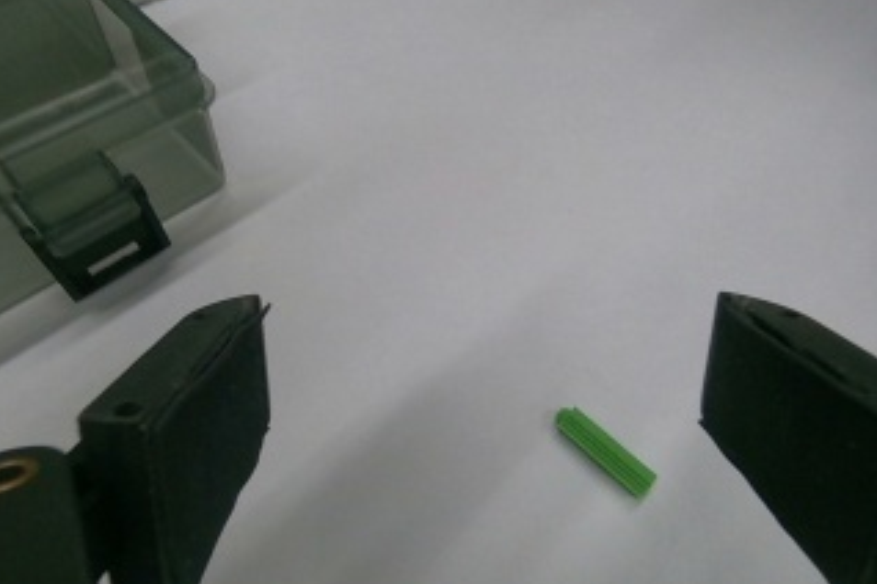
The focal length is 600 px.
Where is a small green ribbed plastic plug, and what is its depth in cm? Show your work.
Location: (580, 428)
Endpoints: (561, 411), (649, 490)
Size in the image = sqrt((649 - 561)^2 + (490 - 411)^2) = 118 px
Physical size ≈ 2.5 cm
Depth = focal length * physical size / size in the image = 600 * 2.5 / 118 = 12.7 cm
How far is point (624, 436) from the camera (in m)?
0.144
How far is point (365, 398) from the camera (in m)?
0.143
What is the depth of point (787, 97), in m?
0.217
